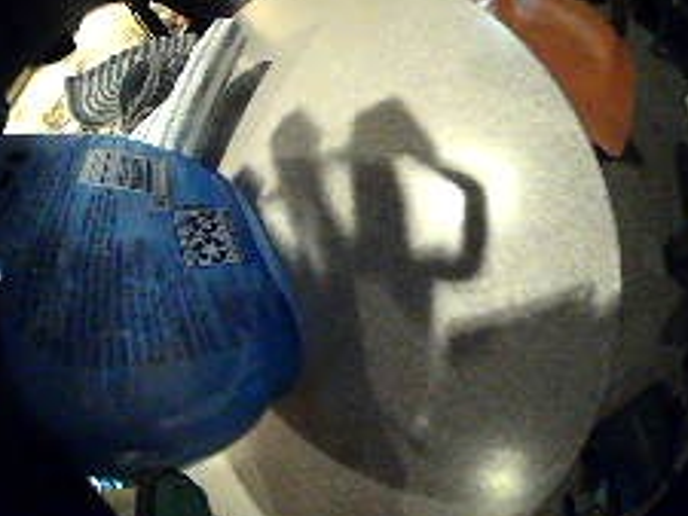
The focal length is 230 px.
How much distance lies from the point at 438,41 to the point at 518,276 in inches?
3.08

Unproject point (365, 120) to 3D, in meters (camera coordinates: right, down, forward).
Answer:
(0.007, -0.045, 0.068)

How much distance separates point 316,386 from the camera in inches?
2.95

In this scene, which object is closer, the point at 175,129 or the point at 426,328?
the point at 426,328

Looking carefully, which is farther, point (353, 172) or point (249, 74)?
point (249, 74)

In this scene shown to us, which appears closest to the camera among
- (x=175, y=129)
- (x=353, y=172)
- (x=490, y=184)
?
(x=490, y=184)

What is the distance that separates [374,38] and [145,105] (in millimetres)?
230

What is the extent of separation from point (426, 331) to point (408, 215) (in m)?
0.031

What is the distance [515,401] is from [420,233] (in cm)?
5.1

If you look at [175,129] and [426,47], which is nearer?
[426,47]

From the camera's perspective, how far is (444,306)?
0.055 metres

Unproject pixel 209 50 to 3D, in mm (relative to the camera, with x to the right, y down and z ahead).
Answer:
(-75, -112, 82)

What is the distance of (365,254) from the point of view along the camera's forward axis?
0.067 m

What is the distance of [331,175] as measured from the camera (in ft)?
0.244

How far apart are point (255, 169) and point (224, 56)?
0.073 meters

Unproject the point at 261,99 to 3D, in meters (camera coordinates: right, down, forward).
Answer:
(-0.045, -0.085, 0.102)

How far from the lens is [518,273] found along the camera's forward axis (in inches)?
1.81

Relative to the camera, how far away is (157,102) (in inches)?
5.98

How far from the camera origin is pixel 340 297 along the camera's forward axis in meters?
0.071

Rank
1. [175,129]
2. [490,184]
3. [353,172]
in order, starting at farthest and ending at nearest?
1. [175,129]
2. [353,172]
3. [490,184]

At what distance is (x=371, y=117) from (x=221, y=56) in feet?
0.327

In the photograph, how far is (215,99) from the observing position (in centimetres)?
9.6

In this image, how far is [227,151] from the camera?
0.115 metres
